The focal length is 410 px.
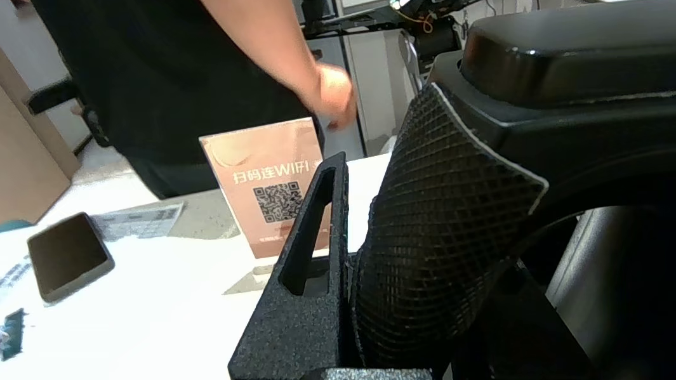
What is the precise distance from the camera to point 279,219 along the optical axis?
43.4cm

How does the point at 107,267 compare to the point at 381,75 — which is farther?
the point at 381,75

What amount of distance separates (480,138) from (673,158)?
0.023 meters

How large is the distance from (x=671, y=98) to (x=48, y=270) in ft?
2.008

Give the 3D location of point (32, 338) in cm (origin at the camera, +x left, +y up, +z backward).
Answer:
(31.8, -15.5, -43.6)

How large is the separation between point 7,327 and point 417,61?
114.7 cm

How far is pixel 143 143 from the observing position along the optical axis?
61.6 centimetres

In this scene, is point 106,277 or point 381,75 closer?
point 106,277

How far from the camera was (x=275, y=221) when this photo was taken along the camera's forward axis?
43.5cm

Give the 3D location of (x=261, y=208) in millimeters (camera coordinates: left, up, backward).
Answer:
(77, -19, -424)

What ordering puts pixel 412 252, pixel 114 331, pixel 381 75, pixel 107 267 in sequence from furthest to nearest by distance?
pixel 381 75
pixel 107 267
pixel 114 331
pixel 412 252

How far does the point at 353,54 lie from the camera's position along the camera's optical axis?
61.05 inches

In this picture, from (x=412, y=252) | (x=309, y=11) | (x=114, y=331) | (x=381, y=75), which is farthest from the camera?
(x=381, y=75)

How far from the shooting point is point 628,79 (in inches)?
1.82

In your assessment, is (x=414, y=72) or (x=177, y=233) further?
(x=414, y=72)

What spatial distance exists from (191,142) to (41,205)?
2052 mm

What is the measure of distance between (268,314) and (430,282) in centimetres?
3.3

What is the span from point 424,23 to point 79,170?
7.385ft

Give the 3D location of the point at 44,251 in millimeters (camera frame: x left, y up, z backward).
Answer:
(379, -80, -542)

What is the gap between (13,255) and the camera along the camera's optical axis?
56.8 centimetres

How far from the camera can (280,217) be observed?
0.433 meters

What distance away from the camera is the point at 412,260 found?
62 millimetres

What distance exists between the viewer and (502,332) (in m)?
0.075
